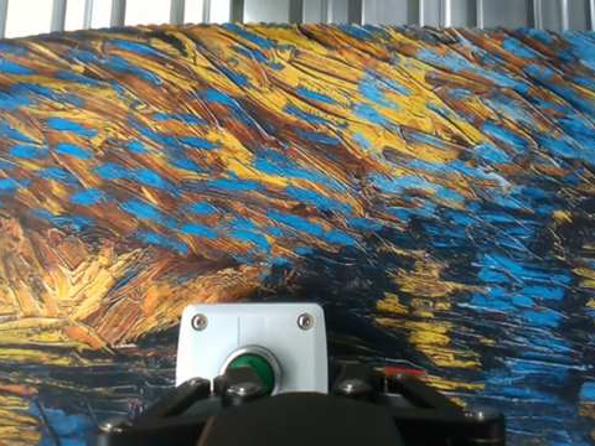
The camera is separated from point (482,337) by 34.5 centimetres.
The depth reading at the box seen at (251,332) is 27.8 centimetres.
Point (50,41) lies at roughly 36.9 centimetres from the camera.
